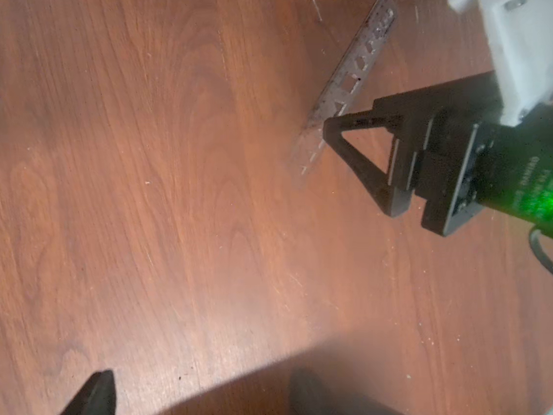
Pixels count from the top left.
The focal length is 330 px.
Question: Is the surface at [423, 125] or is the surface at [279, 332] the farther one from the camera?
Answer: the surface at [279, 332]

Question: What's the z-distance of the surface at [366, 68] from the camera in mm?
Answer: 336 mm

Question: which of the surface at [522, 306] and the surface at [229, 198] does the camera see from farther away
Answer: the surface at [522, 306]

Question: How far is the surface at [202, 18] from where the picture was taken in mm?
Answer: 236 mm

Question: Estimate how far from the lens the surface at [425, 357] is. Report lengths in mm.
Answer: 400 mm

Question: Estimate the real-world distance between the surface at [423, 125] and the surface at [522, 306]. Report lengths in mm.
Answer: 418 mm

